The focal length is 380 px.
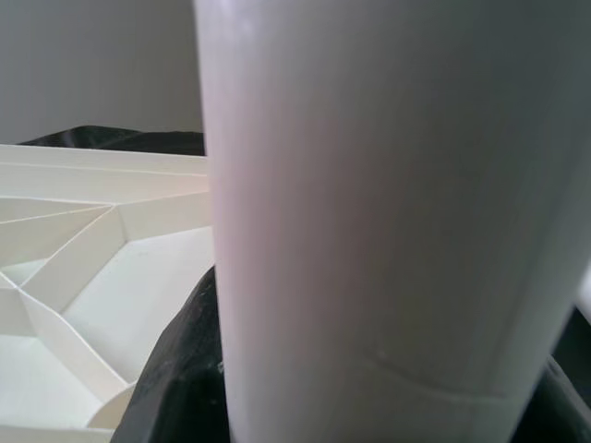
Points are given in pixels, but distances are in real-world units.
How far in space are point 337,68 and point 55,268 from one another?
25.6cm

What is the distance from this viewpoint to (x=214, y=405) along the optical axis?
6.0 centimetres

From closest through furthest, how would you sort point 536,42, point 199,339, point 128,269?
point 536,42 → point 199,339 → point 128,269

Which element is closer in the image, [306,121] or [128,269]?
[306,121]

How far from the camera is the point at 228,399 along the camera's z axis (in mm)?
63

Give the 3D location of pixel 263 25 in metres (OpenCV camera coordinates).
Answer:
(-0.004, -0.023, 0.044)

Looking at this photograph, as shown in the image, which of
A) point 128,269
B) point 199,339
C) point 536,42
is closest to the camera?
point 536,42

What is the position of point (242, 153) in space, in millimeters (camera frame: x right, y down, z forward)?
(-7, -9, 51)

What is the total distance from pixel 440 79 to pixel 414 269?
0.023 m

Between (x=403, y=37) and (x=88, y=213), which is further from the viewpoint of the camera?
(x=88, y=213)

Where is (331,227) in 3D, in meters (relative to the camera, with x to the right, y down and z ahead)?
(0.005, 0.001, 0.048)

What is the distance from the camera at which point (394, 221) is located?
46 millimetres

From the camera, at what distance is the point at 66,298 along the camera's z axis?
0.232 m

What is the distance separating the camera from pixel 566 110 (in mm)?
41

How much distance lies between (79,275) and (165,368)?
0.741 ft

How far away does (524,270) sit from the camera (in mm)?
50

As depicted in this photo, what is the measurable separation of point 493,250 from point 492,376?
0.023m

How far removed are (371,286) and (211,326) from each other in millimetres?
32

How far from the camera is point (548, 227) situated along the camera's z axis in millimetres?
48

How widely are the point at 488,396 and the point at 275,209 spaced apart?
0.046m

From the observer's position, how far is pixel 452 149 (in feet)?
0.137

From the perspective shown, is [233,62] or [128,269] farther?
[128,269]

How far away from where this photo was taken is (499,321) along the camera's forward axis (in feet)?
0.175
